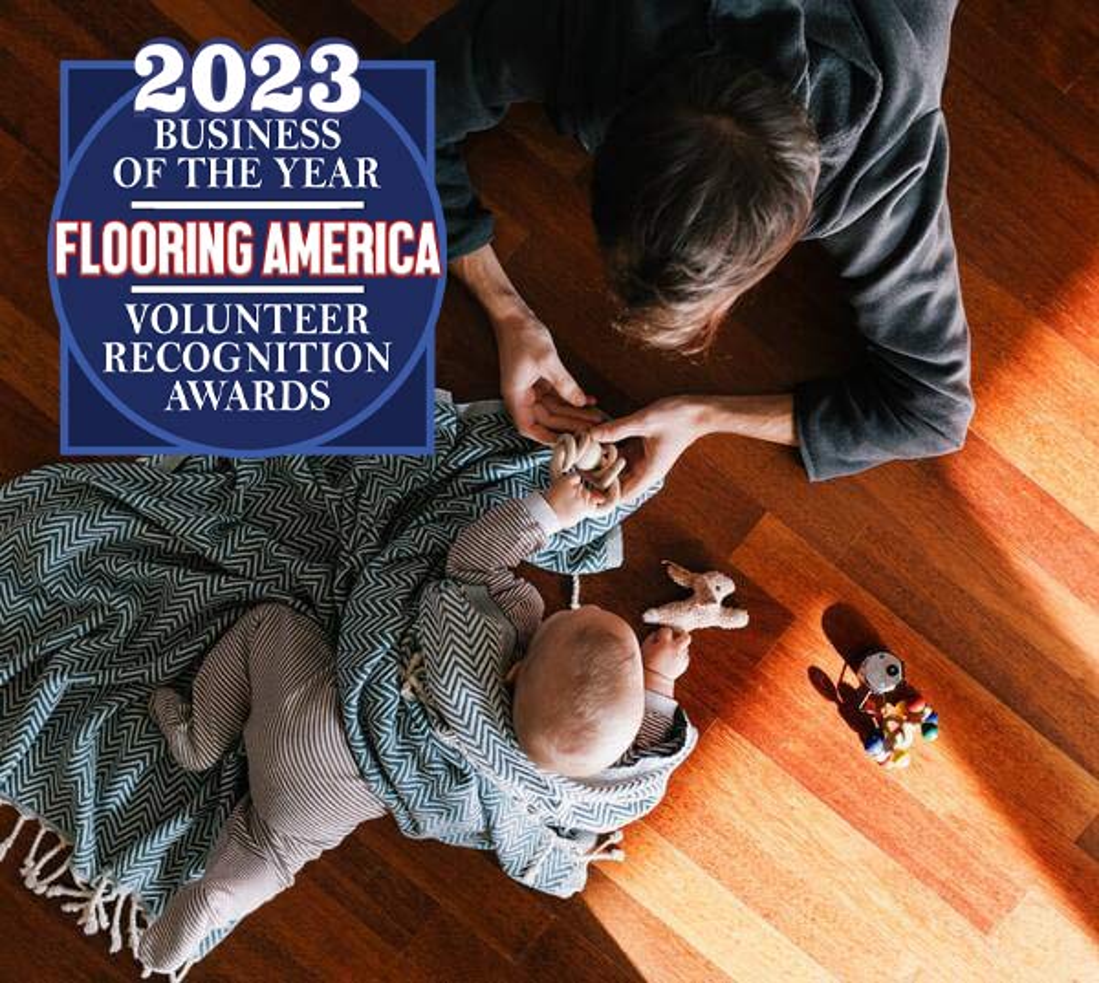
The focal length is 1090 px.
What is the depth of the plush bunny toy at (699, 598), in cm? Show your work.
Edge pixels: (650, 608), (747, 626)
Physical size: about 9.8 cm
Size in pixels = sqrt((747 - 650)^2 + (626 - 608)^2) = 99 px
Depth = focal length * physical size / size in pixels = 1090 * 9.8 / 99 = 107.9 cm
